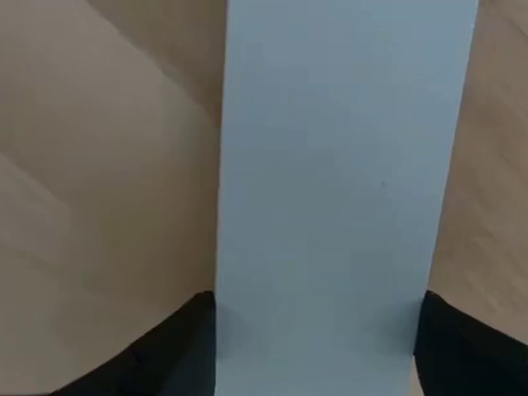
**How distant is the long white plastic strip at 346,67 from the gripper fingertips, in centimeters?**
5.8

